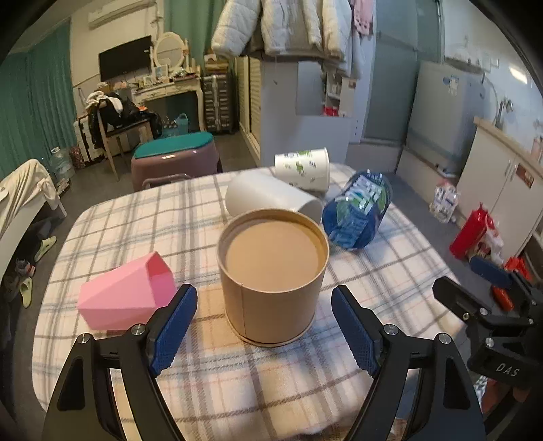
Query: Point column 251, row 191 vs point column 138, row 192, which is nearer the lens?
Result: Point column 251, row 191
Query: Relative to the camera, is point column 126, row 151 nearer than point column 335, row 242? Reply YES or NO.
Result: NO
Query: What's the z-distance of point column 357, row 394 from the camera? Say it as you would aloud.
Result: Twelve centimetres
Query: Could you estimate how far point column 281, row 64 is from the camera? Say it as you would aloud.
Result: Eighty-three centimetres
